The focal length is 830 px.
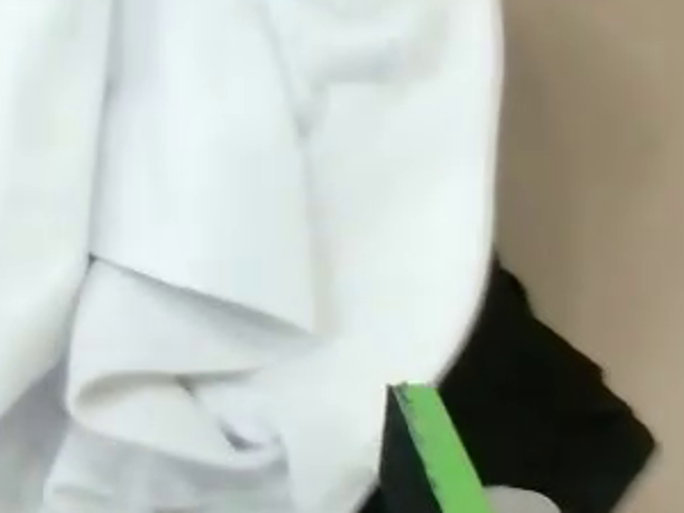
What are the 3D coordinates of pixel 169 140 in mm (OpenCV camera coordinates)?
(-38, -26, 181)

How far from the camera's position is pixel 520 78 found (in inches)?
10.85

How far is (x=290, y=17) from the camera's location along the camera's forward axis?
0.624 feet

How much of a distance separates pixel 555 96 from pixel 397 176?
0.367 feet

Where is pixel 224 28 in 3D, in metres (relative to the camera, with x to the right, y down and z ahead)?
(-0.027, -0.053, 0.188)

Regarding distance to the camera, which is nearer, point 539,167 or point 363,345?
point 363,345

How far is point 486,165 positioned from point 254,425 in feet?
0.269

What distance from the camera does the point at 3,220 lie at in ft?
0.560

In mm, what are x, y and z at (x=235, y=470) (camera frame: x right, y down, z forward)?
(-22, 47, 178)

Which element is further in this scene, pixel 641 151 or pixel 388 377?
pixel 641 151

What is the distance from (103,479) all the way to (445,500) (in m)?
0.093

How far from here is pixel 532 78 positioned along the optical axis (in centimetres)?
27.6

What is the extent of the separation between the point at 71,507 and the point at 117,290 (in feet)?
0.162

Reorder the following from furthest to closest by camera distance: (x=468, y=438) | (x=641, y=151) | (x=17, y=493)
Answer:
(x=641, y=151) → (x=468, y=438) → (x=17, y=493)

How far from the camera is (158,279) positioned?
17.5 centimetres

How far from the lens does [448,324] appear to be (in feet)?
0.617

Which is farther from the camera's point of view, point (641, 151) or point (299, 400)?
point (641, 151)

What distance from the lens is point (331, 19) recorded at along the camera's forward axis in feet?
0.625

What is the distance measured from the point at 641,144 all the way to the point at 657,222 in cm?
2.8

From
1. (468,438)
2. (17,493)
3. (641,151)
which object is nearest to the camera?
(17,493)

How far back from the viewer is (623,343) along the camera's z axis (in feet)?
0.972

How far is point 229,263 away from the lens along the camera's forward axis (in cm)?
17.5

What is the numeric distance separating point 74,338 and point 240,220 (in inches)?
1.77
